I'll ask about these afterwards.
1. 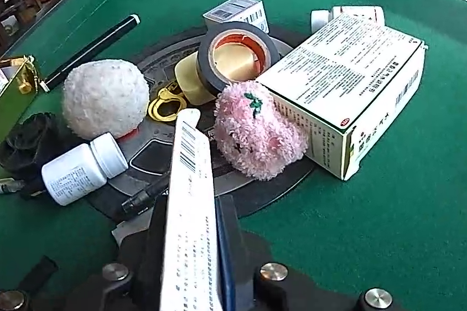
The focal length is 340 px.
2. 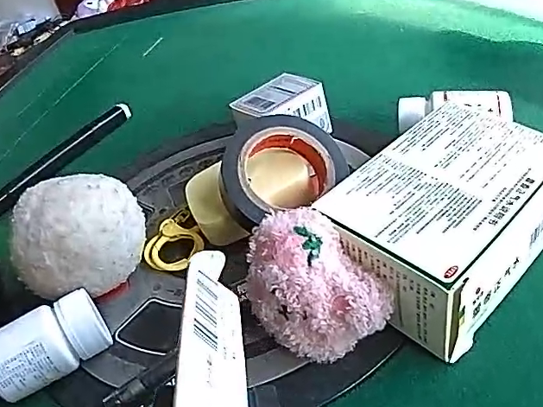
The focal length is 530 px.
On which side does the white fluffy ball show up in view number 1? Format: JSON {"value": "left"}
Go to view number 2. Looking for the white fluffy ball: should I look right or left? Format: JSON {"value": "left"}
